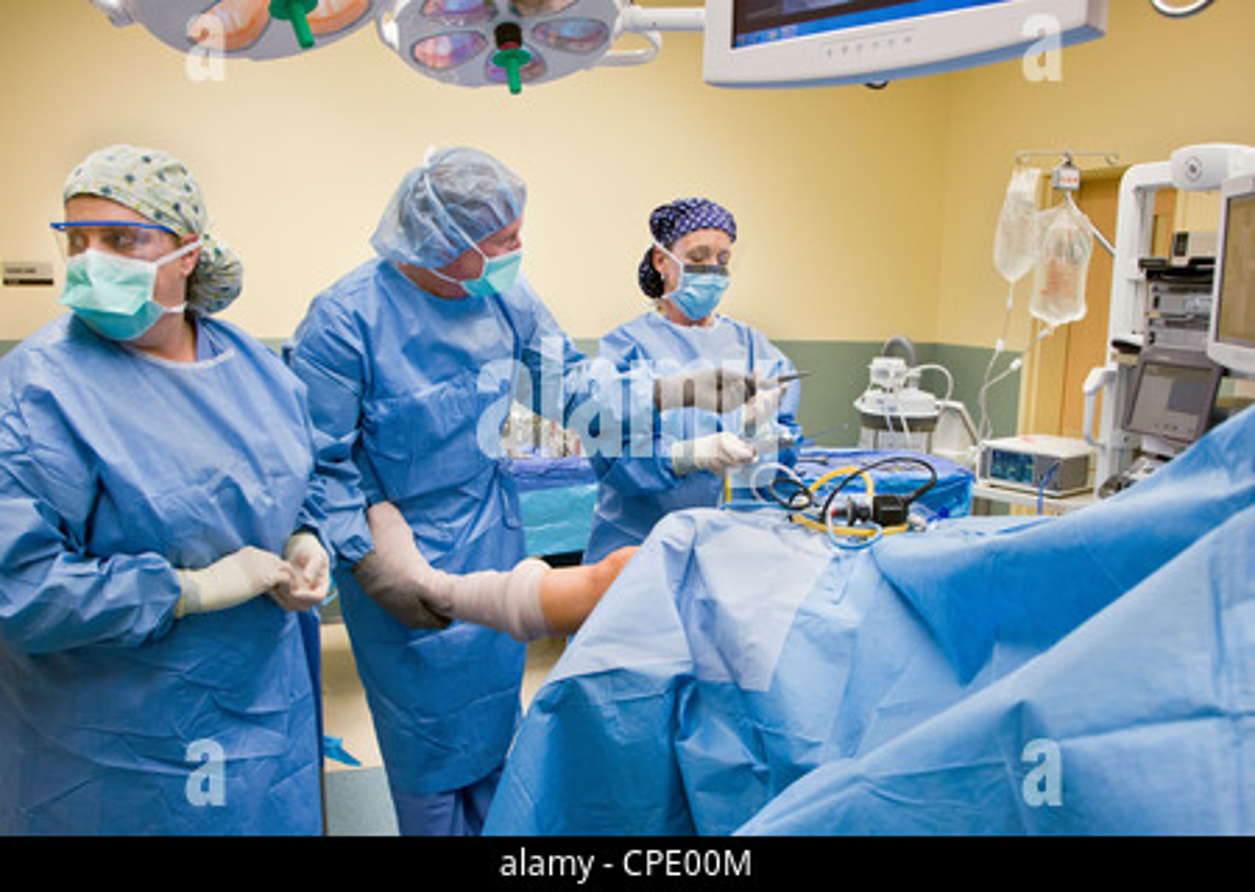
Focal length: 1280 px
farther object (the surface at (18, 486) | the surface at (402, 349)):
The surface at (402, 349)
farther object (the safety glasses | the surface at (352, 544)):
The surface at (352, 544)
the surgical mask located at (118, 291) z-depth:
5 feet
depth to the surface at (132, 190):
5 feet
